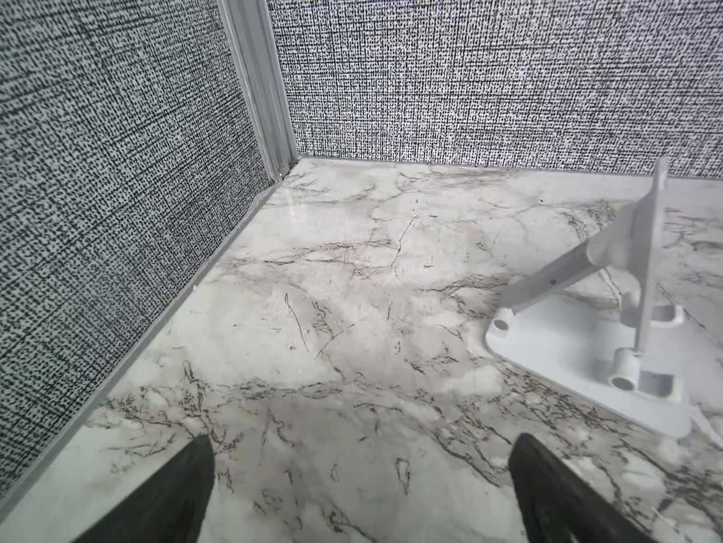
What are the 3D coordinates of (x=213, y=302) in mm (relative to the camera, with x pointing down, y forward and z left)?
(26, 262, 128)

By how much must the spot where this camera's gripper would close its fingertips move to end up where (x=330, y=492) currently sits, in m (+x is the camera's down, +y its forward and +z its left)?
(0.058, 0.068, 0.015)

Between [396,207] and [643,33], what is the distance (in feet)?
0.983

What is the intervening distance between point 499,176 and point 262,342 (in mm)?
321

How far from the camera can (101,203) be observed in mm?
263

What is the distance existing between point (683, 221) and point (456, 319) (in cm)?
25.4

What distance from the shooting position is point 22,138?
0.213 meters

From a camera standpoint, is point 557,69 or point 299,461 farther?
point 557,69

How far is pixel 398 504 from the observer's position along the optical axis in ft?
0.507

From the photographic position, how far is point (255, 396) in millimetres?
201

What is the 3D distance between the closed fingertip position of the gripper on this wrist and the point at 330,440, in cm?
9.7

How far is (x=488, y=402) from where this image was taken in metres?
0.187

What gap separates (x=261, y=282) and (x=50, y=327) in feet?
0.525

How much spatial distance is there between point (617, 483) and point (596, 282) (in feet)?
0.468

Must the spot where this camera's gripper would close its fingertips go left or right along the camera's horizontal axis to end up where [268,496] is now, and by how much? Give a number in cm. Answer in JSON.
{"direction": "left", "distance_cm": 4.9}

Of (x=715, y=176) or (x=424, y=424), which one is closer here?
(x=424, y=424)

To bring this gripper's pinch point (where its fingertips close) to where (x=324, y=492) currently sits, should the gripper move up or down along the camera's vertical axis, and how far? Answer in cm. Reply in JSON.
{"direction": "down", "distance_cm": 5.8}

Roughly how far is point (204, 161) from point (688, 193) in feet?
1.757

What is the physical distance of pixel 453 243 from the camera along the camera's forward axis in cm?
29.2

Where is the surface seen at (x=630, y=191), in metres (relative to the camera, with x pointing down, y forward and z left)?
(-0.080, 0.330, -0.290)

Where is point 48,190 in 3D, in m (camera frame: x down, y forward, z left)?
(-0.057, 0.228, 0.236)

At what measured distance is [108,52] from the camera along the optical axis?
0.258 m

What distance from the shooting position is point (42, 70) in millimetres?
220

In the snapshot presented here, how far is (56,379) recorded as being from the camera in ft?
0.786

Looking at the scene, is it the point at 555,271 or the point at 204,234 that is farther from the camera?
the point at 204,234

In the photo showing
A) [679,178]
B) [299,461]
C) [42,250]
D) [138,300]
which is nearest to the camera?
[299,461]

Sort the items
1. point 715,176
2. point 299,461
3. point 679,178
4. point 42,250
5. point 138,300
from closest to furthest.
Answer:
point 299,461 → point 42,250 → point 138,300 → point 679,178 → point 715,176
